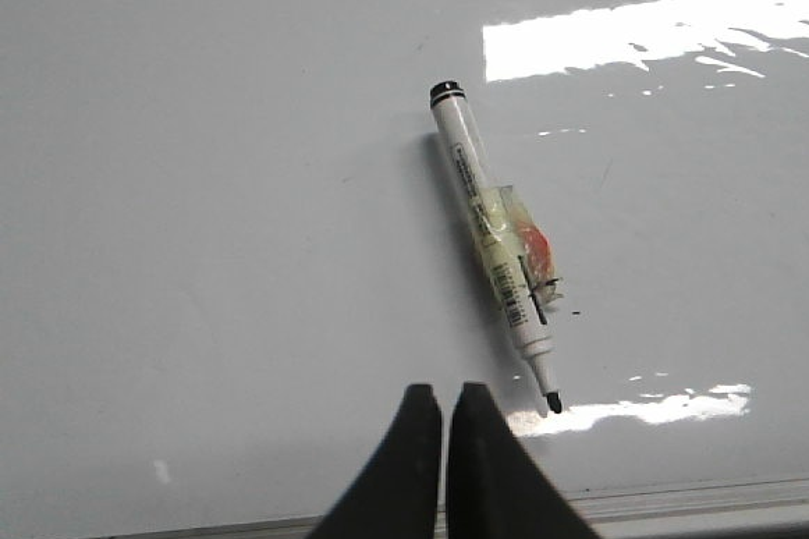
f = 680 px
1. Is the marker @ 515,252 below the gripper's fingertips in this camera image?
no
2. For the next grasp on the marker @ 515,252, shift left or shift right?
right
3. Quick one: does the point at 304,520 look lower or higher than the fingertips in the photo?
lower
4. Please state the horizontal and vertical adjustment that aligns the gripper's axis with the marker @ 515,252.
right: 1.1 inches, down: 0.9 inches
